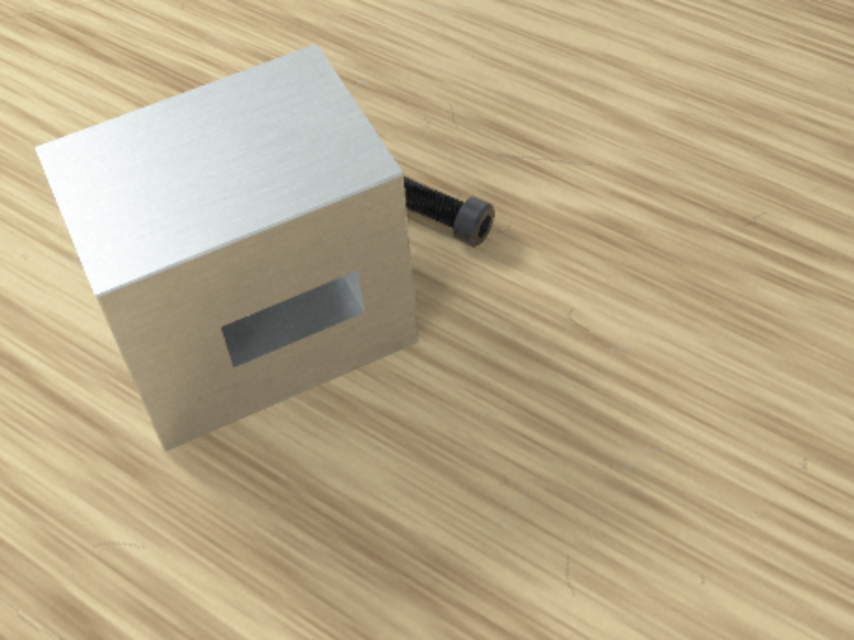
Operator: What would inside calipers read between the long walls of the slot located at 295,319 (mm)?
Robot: 16 mm
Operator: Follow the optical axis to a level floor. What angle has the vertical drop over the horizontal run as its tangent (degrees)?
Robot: 54°
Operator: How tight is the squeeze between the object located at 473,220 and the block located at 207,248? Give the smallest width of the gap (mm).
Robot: 11 mm
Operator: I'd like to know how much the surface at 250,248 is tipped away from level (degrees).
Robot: 90°
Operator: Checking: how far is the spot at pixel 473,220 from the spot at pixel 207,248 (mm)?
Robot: 89 mm
